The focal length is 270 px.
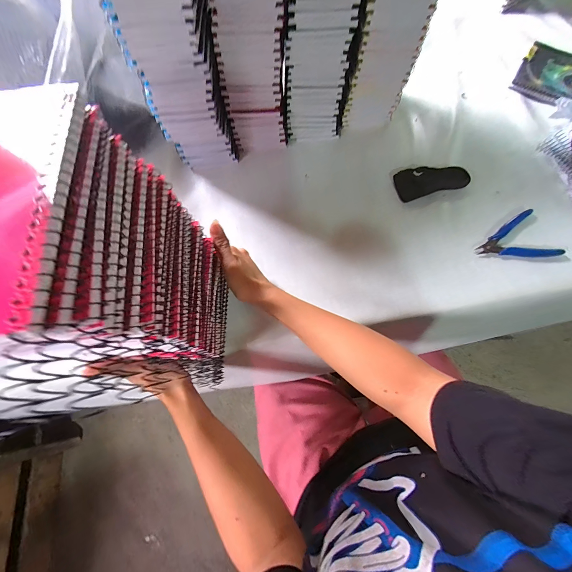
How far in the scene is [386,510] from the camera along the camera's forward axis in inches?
9.77

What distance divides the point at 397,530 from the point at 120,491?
117.7 cm

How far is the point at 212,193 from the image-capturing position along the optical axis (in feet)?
1.51

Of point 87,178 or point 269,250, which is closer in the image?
point 87,178

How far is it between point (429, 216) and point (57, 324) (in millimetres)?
481

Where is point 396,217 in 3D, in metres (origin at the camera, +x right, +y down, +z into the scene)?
(0.179, -0.111, 0.438)

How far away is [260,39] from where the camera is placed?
0.35 meters

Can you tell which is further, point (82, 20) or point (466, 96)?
point (466, 96)

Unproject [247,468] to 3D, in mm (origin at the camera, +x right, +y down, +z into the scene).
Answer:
(-44, 208, 308)

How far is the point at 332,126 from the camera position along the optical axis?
1.583ft

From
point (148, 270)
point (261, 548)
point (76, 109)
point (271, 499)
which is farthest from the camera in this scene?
point (271, 499)

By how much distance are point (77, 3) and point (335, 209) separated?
0.48 metres

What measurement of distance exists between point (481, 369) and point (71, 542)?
1.64 m

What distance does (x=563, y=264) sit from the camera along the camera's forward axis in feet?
1.34

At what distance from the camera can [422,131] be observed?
0.50 metres

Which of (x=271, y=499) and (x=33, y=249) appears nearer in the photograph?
(x=33, y=249)

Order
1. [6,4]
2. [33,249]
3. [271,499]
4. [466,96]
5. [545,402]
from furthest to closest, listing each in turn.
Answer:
[545,402] → [466,96] → [6,4] → [271,499] → [33,249]

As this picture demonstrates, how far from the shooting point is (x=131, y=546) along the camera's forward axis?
3.030 ft

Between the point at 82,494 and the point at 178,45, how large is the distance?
1.37 metres

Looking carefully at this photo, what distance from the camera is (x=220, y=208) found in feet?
1.50

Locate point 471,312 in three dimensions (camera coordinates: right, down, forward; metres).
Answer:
(0.280, 0.041, 0.410)

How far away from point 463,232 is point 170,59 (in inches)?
18.53

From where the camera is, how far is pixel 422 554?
18.9 cm
